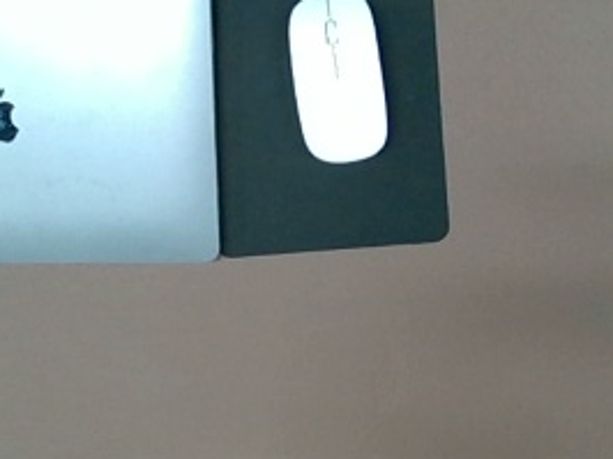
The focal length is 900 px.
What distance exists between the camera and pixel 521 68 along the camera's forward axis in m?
0.596

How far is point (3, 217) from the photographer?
633 millimetres

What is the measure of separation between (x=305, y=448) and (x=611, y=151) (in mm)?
305

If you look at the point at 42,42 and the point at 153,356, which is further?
the point at 153,356

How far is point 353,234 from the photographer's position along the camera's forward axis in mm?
625

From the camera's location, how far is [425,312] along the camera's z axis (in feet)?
2.075

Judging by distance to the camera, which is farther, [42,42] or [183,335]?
[183,335]

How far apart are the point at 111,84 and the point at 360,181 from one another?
181mm

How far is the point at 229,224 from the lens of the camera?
2.065 feet

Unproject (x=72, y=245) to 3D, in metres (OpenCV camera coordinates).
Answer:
(-0.163, 0.011, 0.634)

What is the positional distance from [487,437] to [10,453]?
1.152 feet

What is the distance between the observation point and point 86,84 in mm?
609

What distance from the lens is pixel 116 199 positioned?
0.624m

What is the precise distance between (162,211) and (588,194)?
29.5 centimetres

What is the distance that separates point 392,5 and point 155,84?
16.8cm

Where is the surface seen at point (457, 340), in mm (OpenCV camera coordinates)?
(108, 79, 635)

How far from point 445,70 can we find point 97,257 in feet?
0.898

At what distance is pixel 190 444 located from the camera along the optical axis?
66.3 cm

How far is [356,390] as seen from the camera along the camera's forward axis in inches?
25.47

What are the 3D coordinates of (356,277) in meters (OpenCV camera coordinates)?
(0.035, 0.034, 0.631)
